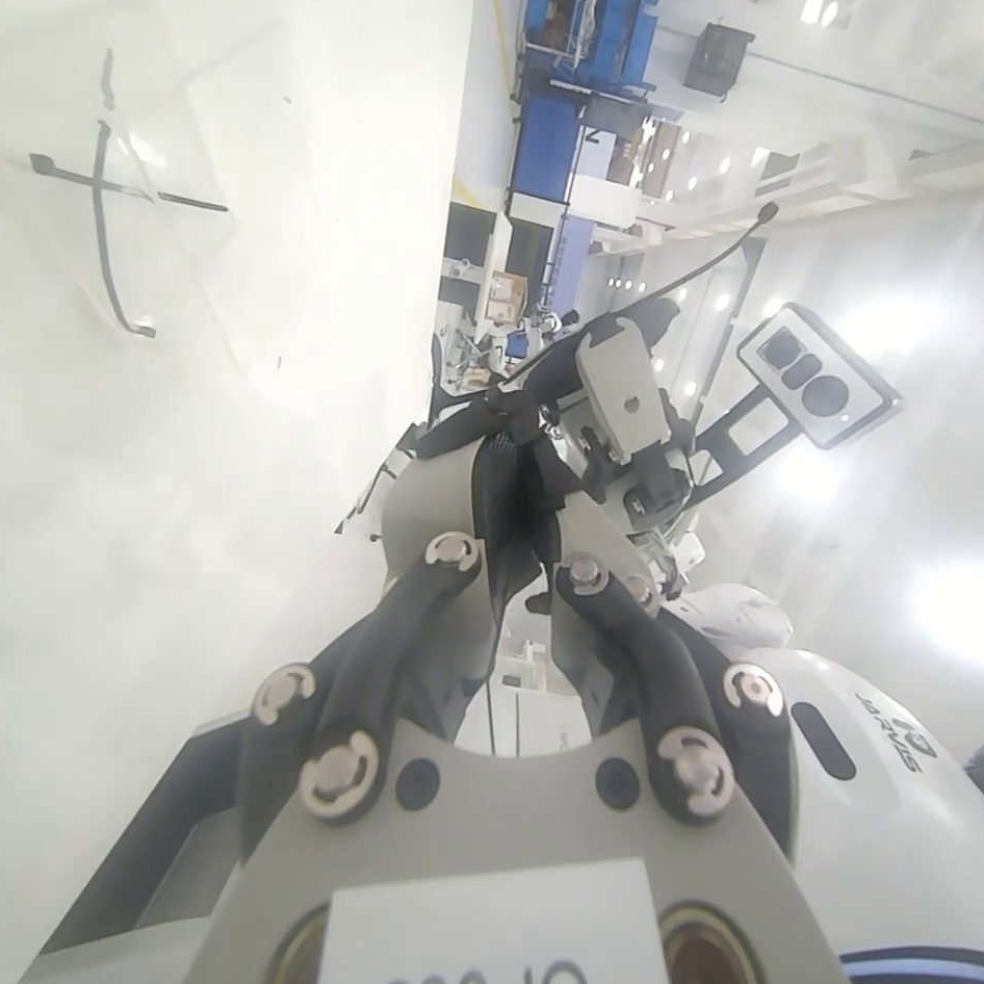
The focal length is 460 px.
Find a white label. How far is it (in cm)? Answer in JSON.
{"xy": [571, 935], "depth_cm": 4.7}
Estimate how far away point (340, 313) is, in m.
0.387
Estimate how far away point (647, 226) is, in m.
6.627
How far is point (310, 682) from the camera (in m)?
0.074
